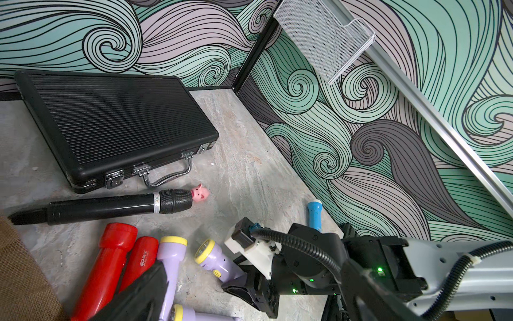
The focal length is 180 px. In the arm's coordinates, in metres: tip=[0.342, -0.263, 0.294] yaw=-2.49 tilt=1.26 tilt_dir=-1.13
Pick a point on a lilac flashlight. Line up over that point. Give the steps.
Lilac flashlight: at (211, 259)
Spot straight below the gripper: (155, 311)
Gap right in the picture ≈ 0.059 m
Gap up in the picture ≈ 0.066 m
Picture right, in the arm's axes = (cos(yaw), sin(yaw)) = (cos(-2.49), sin(-2.49)) = (-0.795, -0.606)
Picture up, in the arm's axes = (-sin(yaw), cos(yaw)) = (0.606, -0.795)
Move = gap right × picture right + gap up × picture up = 0.059 × (-0.795, -0.606) + 0.066 × (0.606, -0.795) = (-0.007, -0.088) m
Goal = tip + move = (0.342, -0.263) + (-0.007, -0.088) = (0.335, -0.351) m
Length of the move = √((-0.007)² + (-0.088)²) = 0.088 m
Lined up already (within 0.02 m)? 0.088 ≥ 0.02, so no
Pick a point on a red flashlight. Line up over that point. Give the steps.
Red flashlight: at (120, 234)
Spot straight below the gripper: (155, 311)
Gap right in the picture ≈ -0.084 m
Gap up in the picture ≈ 0.081 m
Picture right, in the arm's axes = (cos(yaw), sin(yaw)) = (cos(-2.49), sin(-2.49)) = (-0.795, -0.606)
Picture up, in the arm's axes = (-sin(yaw), cos(yaw)) = (0.606, -0.795)
Move = gap right × picture right + gap up × picture up = -0.084 × (-0.795, -0.606) + 0.081 × (0.606, -0.795) = (0.116, -0.013) m
Goal = tip + move = (0.342, -0.263) + (0.116, -0.013) = (0.458, -0.276) m
Length of the move = √(0.116² + (-0.013)²) = 0.117 m
Lined up already (within 0.02 m)? 0.117 ≥ 0.02, so no
